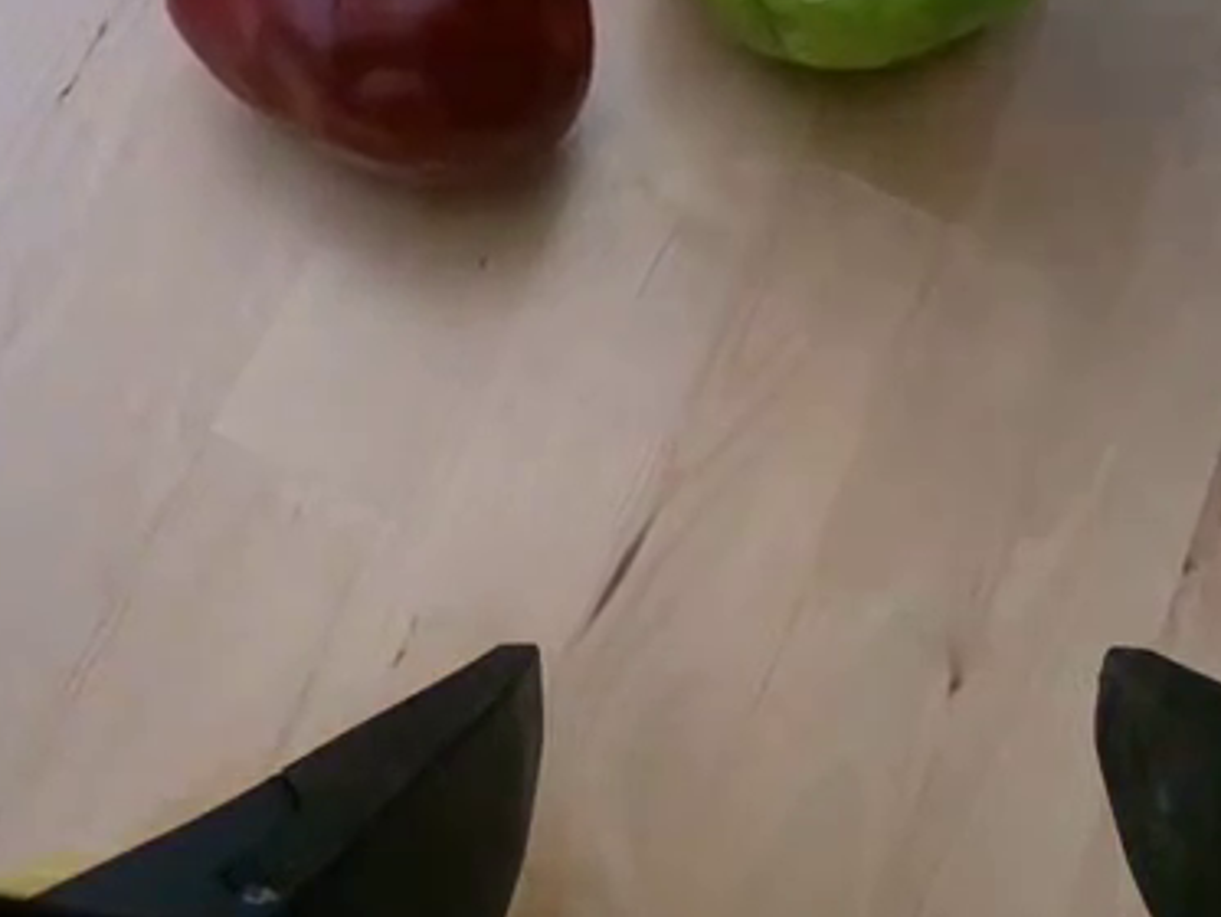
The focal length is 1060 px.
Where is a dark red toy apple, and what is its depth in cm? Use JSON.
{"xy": [391, 24], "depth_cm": 19.4}
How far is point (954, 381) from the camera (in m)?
0.279
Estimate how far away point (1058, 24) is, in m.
0.303
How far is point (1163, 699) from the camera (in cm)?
9.0
